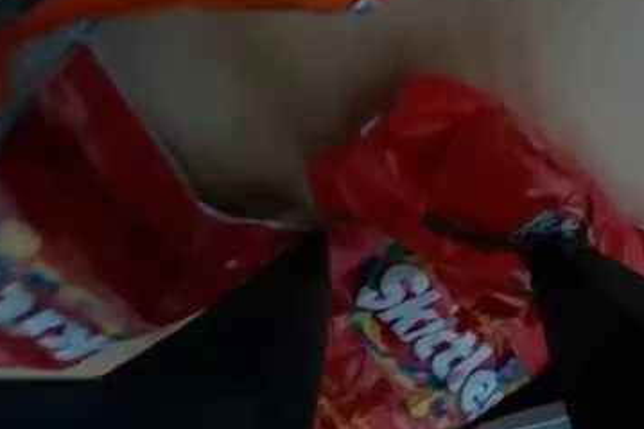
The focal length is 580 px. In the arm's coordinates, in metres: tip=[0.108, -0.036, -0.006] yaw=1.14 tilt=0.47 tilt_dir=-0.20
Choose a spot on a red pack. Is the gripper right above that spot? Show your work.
Red pack: at (436, 323)
Spot straight below the gripper: (424, 254)
Error right in the picture: about 0.002 m
Error up in the picture: about -0.008 m
Picture right, in the arm's axes = (cos(yaw), sin(yaw)) = (cos(1.14), sin(1.14)) = (0.418, 0.909)
Picture up, in the arm's axes = (-sin(yaw), cos(yaw)) = (-0.909, 0.418)
Move = error right * picture right + error up * picture up = 0.002 * (0.418, 0.909) + (-0.008) * (-0.909, 0.418) = (0.008, -0.002) m
Target = tip + move = (0.108, -0.036) + (0.008, -0.002) = (0.116, -0.038) m
Length of the move = sqrt(0.008^2 + (-0.002)^2) = 0.008 m
Lined up (within 0.02 m)? 0.008 < 0.02, so yes
